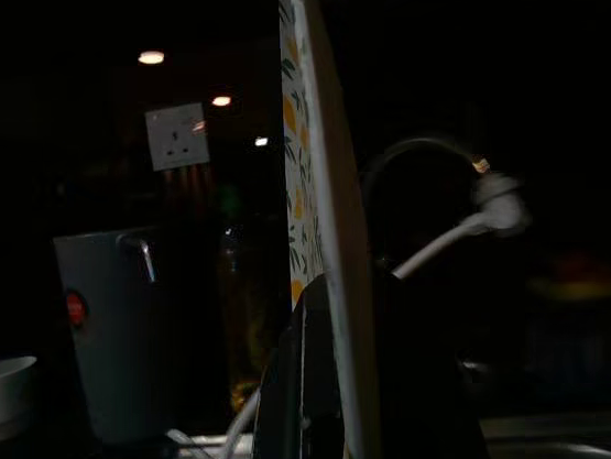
Depth estimate for the spot at pixel x=465, y=157, please. (in millimetres)
Answer: 438
I need to know which of the spot at pixel x=522, y=421 and the spot at pixel x=146, y=261 is farther from the camera.
Answer: spot at pixel x=522, y=421
Check the photo: how much farther is the spot at pixel x=159, y=170 than the spot at pixel x=553, y=450, in millimetres?
Answer: 164
Does the spot at pixel x=600, y=354 appear deeper in the image than the spot at pixel x=249, y=418? Return a boolean.
Answer: true
